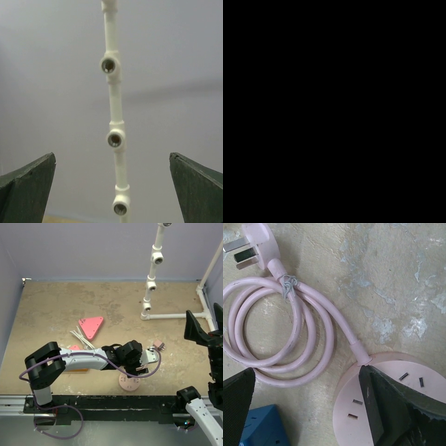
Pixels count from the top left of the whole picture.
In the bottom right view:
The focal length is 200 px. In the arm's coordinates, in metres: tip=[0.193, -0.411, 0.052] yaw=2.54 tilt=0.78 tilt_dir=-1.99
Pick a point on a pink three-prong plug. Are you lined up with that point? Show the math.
Pink three-prong plug: pixel (254, 248)
Where the gripper would land, going straight down: (318, 359)
Gap right in the image ≈ -0.046 m
Gap up in the image ≈ 0.090 m
Image right, in the arm's axes = (cos(yaw), sin(yaw)) = (cos(2.54), sin(2.54)) = (-0.824, 0.566)
Image up, in the arm's axes = (-sin(yaw), cos(yaw)) = (-0.566, -0.824)
Move = gap right × image right + gap up × image up = -0.046 × (-0.824, 0.566) + 0.090 × (-0.566, -0.824) = (-0.013, -0.100) m
Goal = tip + move = (0.193, -0.411) + (-0.013, -0.100) = (0.180, -0.511) m
Distance to move = √((-0.013)² + (-0.100)²) = 0.101 m
Lined up (within 0.02 m)? 0.101 ≥ 0.02, so no
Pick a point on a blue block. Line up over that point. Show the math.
Blue block: pixel (263, 427)
Where the gripper would land, going straight down: (318, 359)
Gap right in the image ≈ -0.041 m
Gap up in the image ≈ -0.053 m
Image right, in the arm's axes = (cos(yaw), sin(yaw)) = (cos(2.54), sin(2.54)) = (-0.824, 0.566)
Image up, in the arm's axes = (-sin(yaw), cos(yaw)) = (-0.566, -0.824)
Move = gap right × image right + gap up × image up = -0.041 × (-0.824, 0.566) + (-0.053) × (-0.566, -0.824) = (0.064, 0.020) m
Goal = tip + move = (0.193, -0.411) + (0.064, 0.020) = (0.257, -0.391) m
Distance to move = √(0.064² + 0.020²) = 0.067 m
Lined up already (within 0.02 m)? 0.067 ≥ 0.02, so no
